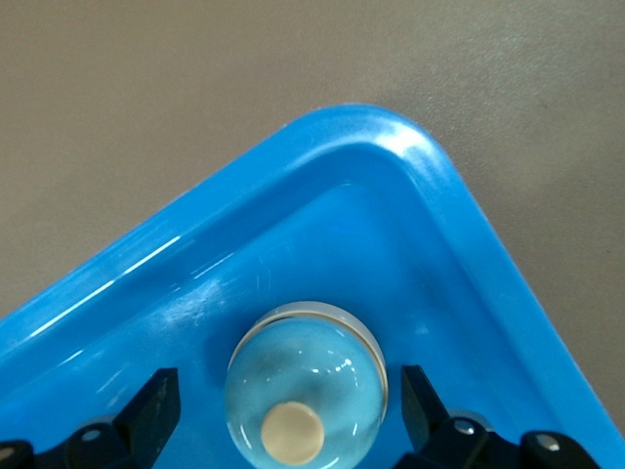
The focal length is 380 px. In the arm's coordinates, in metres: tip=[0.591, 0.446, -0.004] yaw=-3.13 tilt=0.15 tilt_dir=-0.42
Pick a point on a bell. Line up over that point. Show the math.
Bell: pixel (305, 392)
Where the gripper would land: (289, 373)
Offset right in the image ≈ 0.012 m
Offset up in the image ≈ 0.009 m (as if seen from straight overhead; perspective puts the point's pixel below the landing spot)
Image right, in the arm's axes = (cos(yaw), sin(yaw)) = (cos(-3.13), sin(-3.13)) = (-1.000, -0.012)
Image up, in the arm's axes = (-sin(yaw), cos(yaw)) = (0.012, -1.000)
Move = offset right × image right + offset up × image up = 0.012 × (-1.000, -0.012) + 0.009 × (0.012, -1.000) = (-0.012, -0.009) m
New position = tip + move = (0.591, 0.446) + (-0.012, -0.009) = (0.579, 0.437) m
Length of the move = √((-0.012)² + (-0.009)²) = 0.015 m
Lined up before the move (within 0.02 m)? 0.015 < 0.02, so yes
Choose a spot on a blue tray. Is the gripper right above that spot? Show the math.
Blue tray: pixel (459, 235)
Where the gripper would land: (289, 373)
Offset right in the image ≈ 0.064 m
Offset up in the image ≈ 0.060 m
Image right, in the arm's axes = (cos(yaw), sin(yaw)) = (cos(-3.13), sin(-3.13)) = (-1.000, -0.012)
Image up, in the arm's axes = (-sin(yaw), cos(yaw)) = (0.012, -1.000)
Move = offset right × image right + offset up × image up = 0.064 × (-1.000, -0.012) + 0.060 × (0.012, -1.000) = (-0.063, -0.061) m
New position = tip + move = (0.591, 0.446) + (-0.063, -0.061) = (0.528, 0.385) m
Length of the move = √((-0.063)² + (-0.061)²) = 0.088 m
Lined up (within 0.02 m)? 0.088 ≥ 0.02, so no
